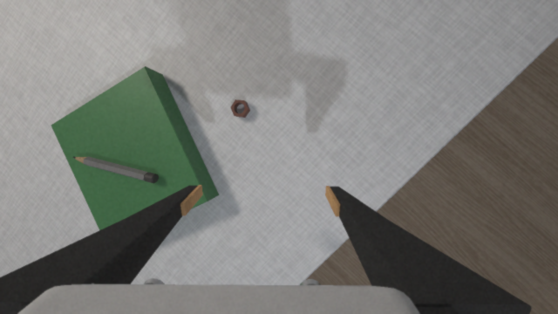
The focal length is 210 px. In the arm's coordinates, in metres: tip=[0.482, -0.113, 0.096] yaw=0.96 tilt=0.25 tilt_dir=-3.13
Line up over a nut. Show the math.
Nut: at (235, 106)
Going straight down, the gripper lands at: (279, 174)
Error right in the picture ≈ -0.045 m
Error up in the picture ≈ 0.069 m
Picture right, in the arm's axes = (cos(yaw), sin(yaw)) = (cos(0.96), sin(0.96)) = (0.574, 0.819)
Picture up, in the arm's axes = (-sin(yaw), cos(yaw)) = (-0.819, 0.574)
Move = error right × picture right + error up × picture up = -0.045 × (0.574, 0.819) + 0.069 × (-0.819, 0.574) = (-0.082, 0.003) m
Target = tip + move = (0.482, -0.113) + (-0.082, 0.003) = (0.400, -0.110) m
Distance to move = √((-0.082)² + 0.003²) = 0.082 m
Lined up to begin with (within 0.02 m)? 0.082 ≥ 0.02, so no
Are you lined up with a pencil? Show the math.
Pencil: at (119, 169)
Going straight down, the gripper lands at: (279, 174)
Error right in the picture ≈ -0.152 m
Error up in the picture ≈ 0.006 m
Picture right, in the arm's axes = (cos(yaw), sin(yaw)) = (cos(0.96), sin(0.96)) = (0.574, 0.819)
Picture up, in the arm's axes = (-sin(yaw), cos(yaw)) = (-0.819, 0.574)
Move = error right × picture right + error up × picture up = -0.152 × (0.574, 0.819) + 0.006 × (-0.819, 0.574) = (-0.092, -0.121) m
Target = tip + move = (0.482, -0.113) + (-0.092, -0.121) = (0.390, -0.234) m
Distance to move = √((-0.092)² + (-0.121)²) = 0.152 m
Lined up (within 0.02 m)? 0.152 ≥ 0.02, so no
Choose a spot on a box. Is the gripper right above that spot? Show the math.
Box: at (133, 140)
Going straight down, the gripper lands at: (279, 174)
Error right in the picture ≈ -0.143 m
Error up in the picture ≈ 0.033 m
Picture right, in the arm's axes = (cos(yaw), sin(yaw)) = (cos(0.96), sin(0.96)) = (0.574, 0.819)
Picture up, in the arm's axes = (-sin(yaw), cos(yaw)) = (-0.819, 0.574)
Move = error right × picture right + error up × picture up = -0.143 × (0.574, 0.819) + 0.033 × (-0.819, 0.574) = (-0.109, -0.098) m
Target = tip + move = (0.482, -0.113) + (-0.109, -0.098) = (0.373, -0.211) m
Distance to move = √((-0.109)² + (-0.098)²) = 0.147 m
Lined up (within 0.02 m)? 0.147 ≥ 0.02, so no
